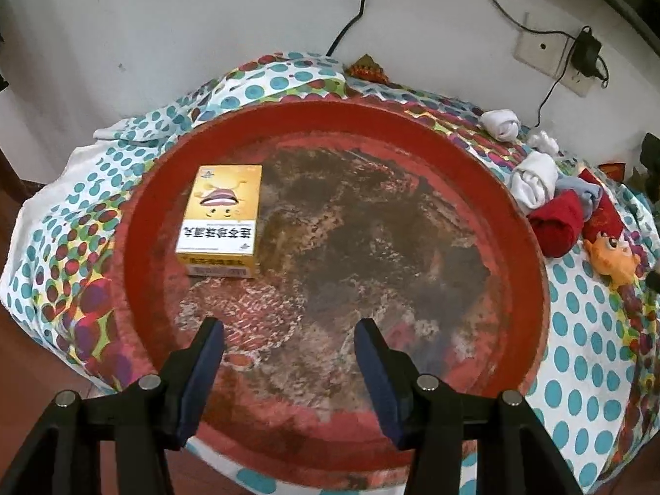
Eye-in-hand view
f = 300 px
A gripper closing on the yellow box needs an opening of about 5.0 centimetres.
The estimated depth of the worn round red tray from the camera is 23.7 centimetres.
